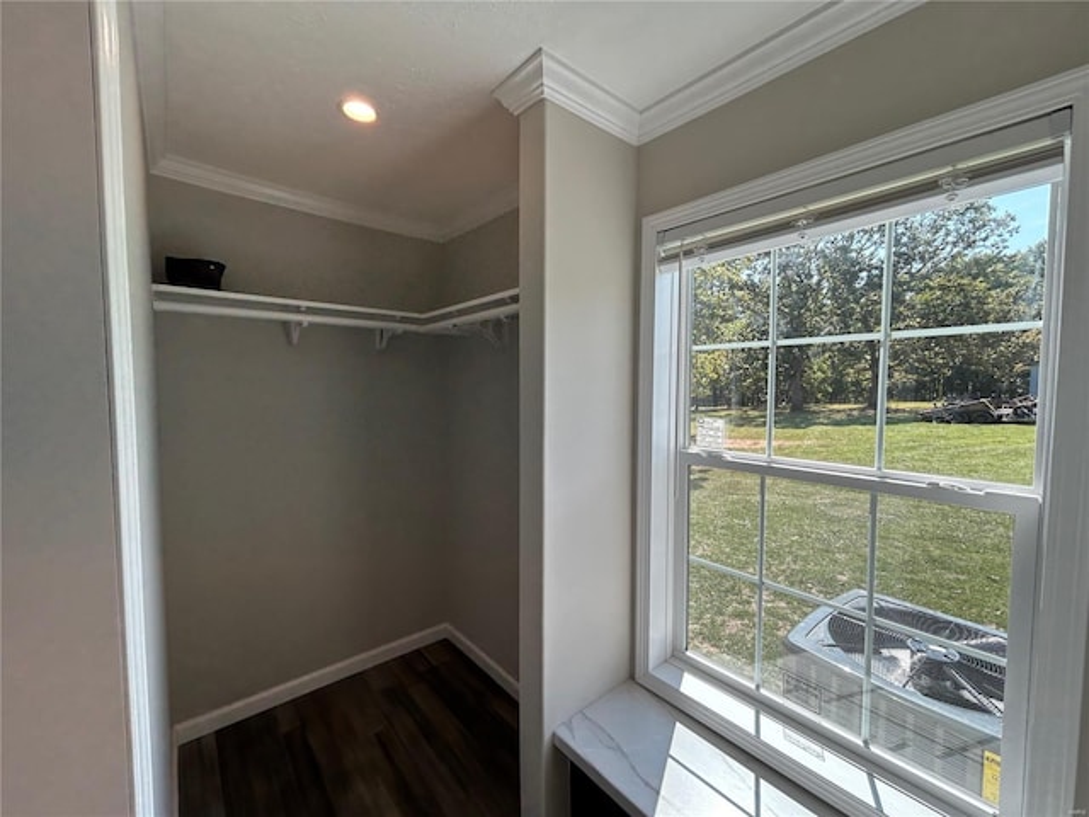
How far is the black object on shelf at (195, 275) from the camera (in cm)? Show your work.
Edges: (164, 269), (224, 275)
True size ≈ 23.0 cm
Apparent size = √((224 - 164)² + (275 - 269)²) = 60 px
Focal length ≈ 430 px
Depth = focal length · true size / apparent size = 430 · 23.0 / 60 = 164.8 cm
